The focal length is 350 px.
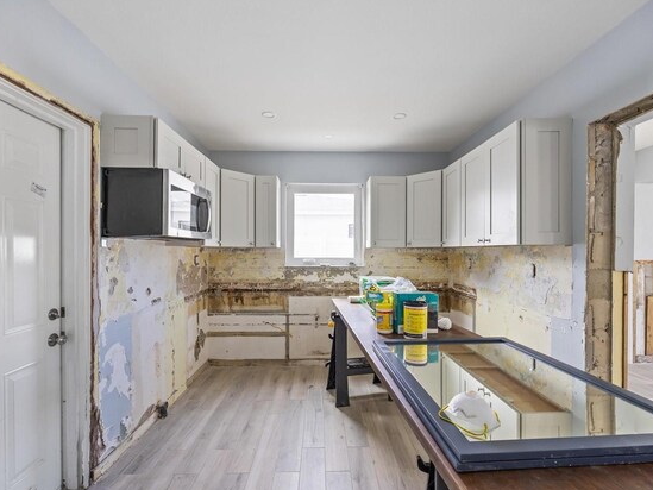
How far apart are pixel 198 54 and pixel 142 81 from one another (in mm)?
619

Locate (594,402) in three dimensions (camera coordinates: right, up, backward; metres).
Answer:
(0.83, -0.49, -1.07)

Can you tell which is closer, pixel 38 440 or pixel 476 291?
pixel 38 440

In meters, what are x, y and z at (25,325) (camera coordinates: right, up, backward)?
(-1.46, -0.39, -1.70)

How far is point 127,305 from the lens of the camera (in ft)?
7.72

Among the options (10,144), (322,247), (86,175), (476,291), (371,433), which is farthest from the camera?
(322,247)

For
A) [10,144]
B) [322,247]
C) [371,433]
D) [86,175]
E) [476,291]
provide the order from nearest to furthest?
[10,144] < [86,175] < [371,433] < [476,291] < [322,247]

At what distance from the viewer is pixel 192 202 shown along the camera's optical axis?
2.29 meters

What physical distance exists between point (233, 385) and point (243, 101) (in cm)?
264

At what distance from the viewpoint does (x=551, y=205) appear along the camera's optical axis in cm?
210

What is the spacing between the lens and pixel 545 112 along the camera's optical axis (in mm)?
2332

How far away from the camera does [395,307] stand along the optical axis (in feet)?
6.96

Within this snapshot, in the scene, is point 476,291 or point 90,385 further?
point 476,291

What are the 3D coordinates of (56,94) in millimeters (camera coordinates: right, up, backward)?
(-1327, 740, -1722)

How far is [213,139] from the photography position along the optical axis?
11.9 feet

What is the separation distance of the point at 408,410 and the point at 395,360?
429mm

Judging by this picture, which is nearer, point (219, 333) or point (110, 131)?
point (110, 131)

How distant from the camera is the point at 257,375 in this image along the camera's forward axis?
375 cm

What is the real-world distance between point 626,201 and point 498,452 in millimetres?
1827

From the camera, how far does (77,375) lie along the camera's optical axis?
6.34 ft

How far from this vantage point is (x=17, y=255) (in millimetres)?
1651

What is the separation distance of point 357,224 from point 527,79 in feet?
7.32

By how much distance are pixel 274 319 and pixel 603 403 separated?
3369 mm
